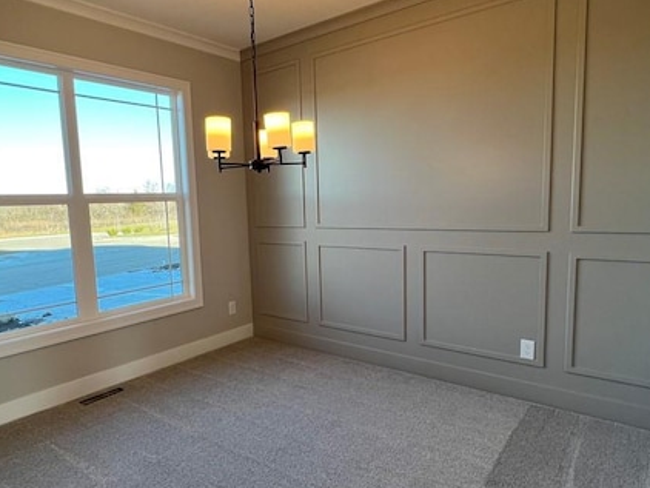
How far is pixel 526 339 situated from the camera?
2868mm

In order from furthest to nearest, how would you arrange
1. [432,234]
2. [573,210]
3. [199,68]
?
[199,68] → [432,234] → [573,210]

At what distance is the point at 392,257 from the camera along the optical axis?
11.2ft

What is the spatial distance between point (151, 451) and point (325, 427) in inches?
39.4

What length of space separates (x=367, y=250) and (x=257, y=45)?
2.14 metres

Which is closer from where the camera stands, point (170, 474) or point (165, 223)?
point (170, 474)

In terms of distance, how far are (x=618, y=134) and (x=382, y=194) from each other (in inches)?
58.6

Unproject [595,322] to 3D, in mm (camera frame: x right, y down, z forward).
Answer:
(1582, 467, 2629)

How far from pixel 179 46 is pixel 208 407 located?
2.86m

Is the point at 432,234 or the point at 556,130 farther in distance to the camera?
the point at 432,234

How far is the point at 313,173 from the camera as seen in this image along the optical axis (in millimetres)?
3725

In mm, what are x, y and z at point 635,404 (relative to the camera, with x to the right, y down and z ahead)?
(1757, 915, 2539)

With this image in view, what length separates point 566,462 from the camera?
2.22 metres

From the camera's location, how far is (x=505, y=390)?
9.71 feet

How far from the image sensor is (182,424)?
263cm

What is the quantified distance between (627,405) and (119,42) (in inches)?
162

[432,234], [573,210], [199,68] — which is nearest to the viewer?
[573,210]

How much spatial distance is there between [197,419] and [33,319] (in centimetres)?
132

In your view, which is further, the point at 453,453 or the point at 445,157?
the point at 445,157

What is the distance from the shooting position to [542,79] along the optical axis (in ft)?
8.77

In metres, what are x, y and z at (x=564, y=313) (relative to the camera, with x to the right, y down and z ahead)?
(1.45, 0.43, 2.72)

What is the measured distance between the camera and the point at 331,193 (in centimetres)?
366

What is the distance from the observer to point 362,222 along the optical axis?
351 cm
